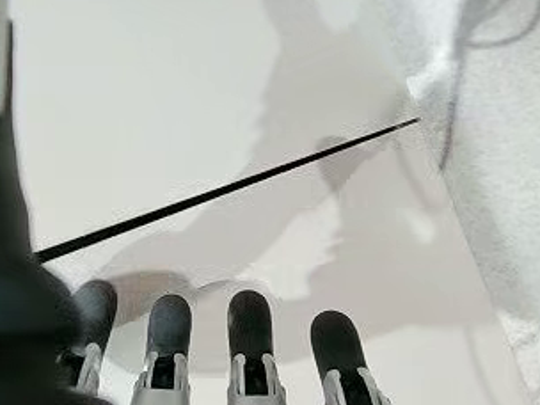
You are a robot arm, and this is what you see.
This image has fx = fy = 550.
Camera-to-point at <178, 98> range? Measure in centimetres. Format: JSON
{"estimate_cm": 21.3}

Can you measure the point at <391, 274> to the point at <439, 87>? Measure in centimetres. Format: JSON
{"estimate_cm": 34.0}

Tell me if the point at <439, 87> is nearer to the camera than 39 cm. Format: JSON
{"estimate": false}

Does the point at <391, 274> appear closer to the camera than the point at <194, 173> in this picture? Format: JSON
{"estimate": false}

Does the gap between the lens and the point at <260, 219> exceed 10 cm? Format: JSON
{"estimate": true}

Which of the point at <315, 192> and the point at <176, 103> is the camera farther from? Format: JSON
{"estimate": "point at <315, 192>"}

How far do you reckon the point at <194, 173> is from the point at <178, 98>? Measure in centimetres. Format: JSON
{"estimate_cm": 3.1}

